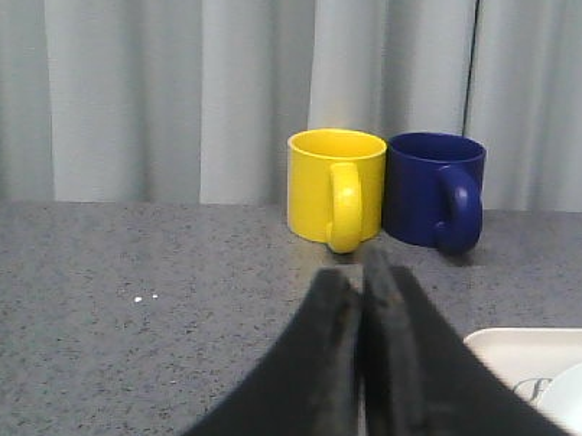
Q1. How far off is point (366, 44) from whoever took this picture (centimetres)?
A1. around 65.1cm

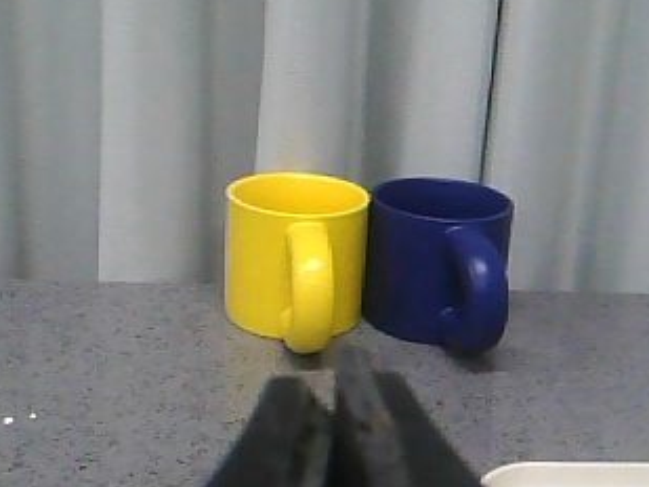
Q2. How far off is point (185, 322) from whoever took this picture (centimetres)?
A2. around 64.5cm

